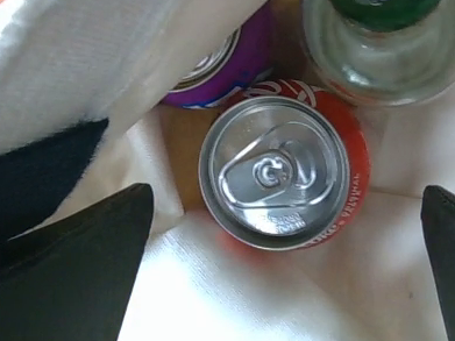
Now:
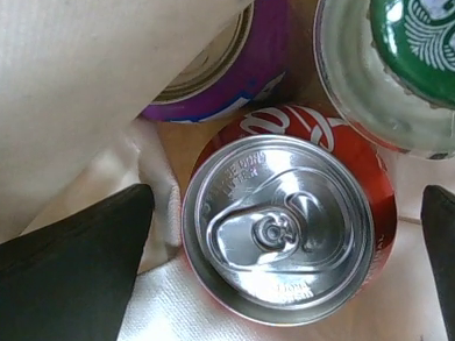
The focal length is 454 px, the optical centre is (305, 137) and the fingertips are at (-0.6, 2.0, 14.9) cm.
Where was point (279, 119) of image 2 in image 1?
[273, 87]
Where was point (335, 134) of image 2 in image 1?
[317, 97]
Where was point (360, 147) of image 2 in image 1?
[341, 106]
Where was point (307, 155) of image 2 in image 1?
[295, 110]
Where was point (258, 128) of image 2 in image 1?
[257, 94]
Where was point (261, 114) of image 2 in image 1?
[258, 86]
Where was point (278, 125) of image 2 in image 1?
[272, 91]
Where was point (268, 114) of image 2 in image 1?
[264, 85]
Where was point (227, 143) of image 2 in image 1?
[237, 104]
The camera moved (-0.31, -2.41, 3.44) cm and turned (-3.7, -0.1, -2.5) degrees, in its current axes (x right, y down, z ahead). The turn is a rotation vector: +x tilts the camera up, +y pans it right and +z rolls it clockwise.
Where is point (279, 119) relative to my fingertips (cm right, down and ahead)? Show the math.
Match in image 1: (273, 87)
Lens distortion: small
Without the rotation = (273, 87) rotated by (3.7, 0.1, 2.5) degrees = (276, 56)
Disparity in y = 56 - 119 = -63 px
Pixels from centre = 56 - 137 = -81 px
Depth = (focal length * move down - pixels from centre * move ahead) / disparity = (454 * (-2.41) - (-81) * 3.44) / (-63) = (-1094.14 - (-278.64)) / (-63) = -815.5 / (-63) = 12.9 cm
Right of the camera = (x - centre x) * depth / focal length = (279 - 305) * 12.9 / 454 = -0.7 cm
Down from the camera = (y - centre y) * depth / focal length = (119 - 137) * 12.9 / 454 = -0.5 cm
Offset = (right, down, depth) - fingertips = (-0.7, -0.5, 12.9) - (-0.6, 2.0, 14.9) = (-0.1, -2.5, -2.0) cm
If I closed now, would that point be between the fingertips? no
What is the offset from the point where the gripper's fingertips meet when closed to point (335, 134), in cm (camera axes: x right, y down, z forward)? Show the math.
Match in image 1: (317, 97)
Lens distortion: small
Without the rotation = (317, 97) rotated by (3.7, 0.1, 2.5) degrees = (320, 68)
Disparity in y = 68 - 134 = -66 px
Pixels from centre = 68 - 137 = -69 px
Depth = (focal length * move down - pixels from centre * move ahead) / disparity = (454 * (-2.41) - (-69) * 3.44) / (-66) = (-1094.14 - (-237.36)) / (-66) = -856.78 / (-66) = 13.0 cm
Right of the camera = (x - centre x) * depth / focal length = (335 - 305) * 13.0 / 454 = 0.9 cm
Down from the camera = (y - centre y) * depth / focal length = (134 - 137) * 13.0 / 454 = -0.1 cm
Offset = (right, down, depth) - fingertips = (0.9, -0.1, 13.0) - (-0.6, 2.0, 14.9) = (1.5, -2.1, -1.9) cm
If I closed now, would that point be between the fingertips? no
